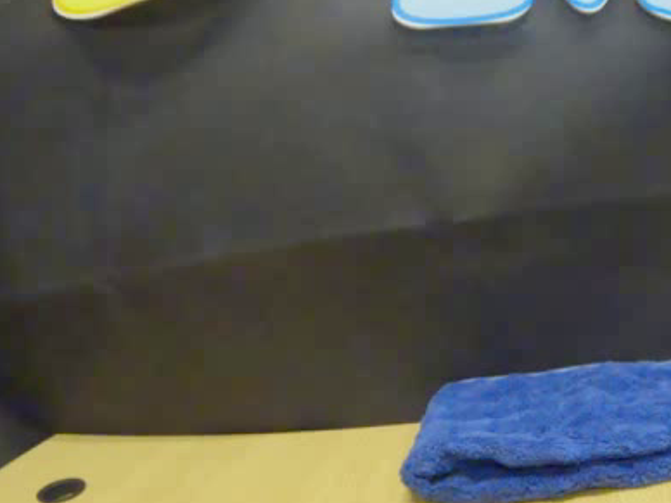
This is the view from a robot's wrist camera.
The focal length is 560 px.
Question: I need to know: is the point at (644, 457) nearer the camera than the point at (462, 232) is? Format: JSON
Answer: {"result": true}

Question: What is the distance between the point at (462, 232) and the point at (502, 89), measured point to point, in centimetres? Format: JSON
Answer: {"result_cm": 15.0}

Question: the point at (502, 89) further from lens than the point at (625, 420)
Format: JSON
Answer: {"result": true}

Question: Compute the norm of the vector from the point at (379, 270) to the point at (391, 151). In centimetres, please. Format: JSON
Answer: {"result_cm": 11.9}

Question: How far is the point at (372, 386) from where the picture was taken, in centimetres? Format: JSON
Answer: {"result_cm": 51.0}

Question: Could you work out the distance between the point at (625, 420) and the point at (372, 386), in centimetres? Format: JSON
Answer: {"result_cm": 24.4}

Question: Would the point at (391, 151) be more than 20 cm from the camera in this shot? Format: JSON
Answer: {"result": true}

